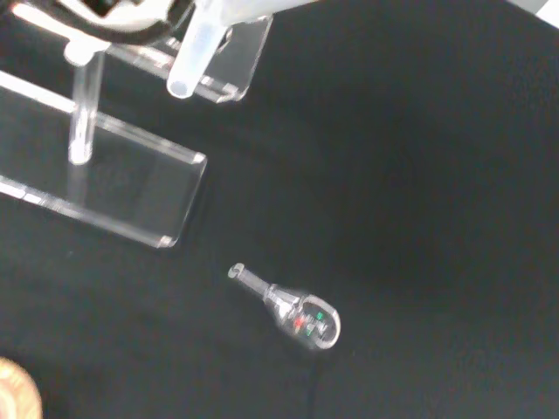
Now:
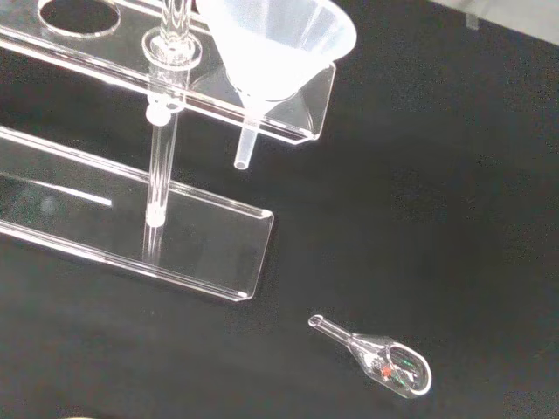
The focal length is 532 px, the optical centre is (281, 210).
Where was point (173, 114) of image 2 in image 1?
[97, 52]
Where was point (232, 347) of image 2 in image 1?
[150, 292]
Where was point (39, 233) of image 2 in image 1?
out of view
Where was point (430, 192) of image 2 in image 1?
[366, 151]
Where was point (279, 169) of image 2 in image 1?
[217, 113]
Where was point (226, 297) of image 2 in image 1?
[148, 242]
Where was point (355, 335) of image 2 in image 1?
[271, 288]
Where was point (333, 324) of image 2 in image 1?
[252, 275]
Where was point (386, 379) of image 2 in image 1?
[296, 331]
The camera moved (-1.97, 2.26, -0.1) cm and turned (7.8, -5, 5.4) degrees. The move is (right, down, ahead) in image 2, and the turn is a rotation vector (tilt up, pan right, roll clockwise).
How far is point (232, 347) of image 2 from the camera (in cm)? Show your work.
Match in image 1: (150, 292)
Lens distortion: small
With the camera's turn undone = (150, 292) rotated by (-7.8, 5, -5.4) degrees = (207, 376)
Shift in y = 376 − 347 = 29 px
Pixels from centre = 376 − 210 = 166 px
Depth = (focal length × move down − pixels from centre × move ahead) ÷ shift = (532 × 2.26 − 166 × (-0.1)) ÷ 29 = (1202.32 − (-16.6)) ÷ 29 = 1218.92 ÷ 29 = 42.0 cm
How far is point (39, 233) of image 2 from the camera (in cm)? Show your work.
Match in image 1: out of view, so can't triangulate
Depth by eye ≈ 43.5 cm
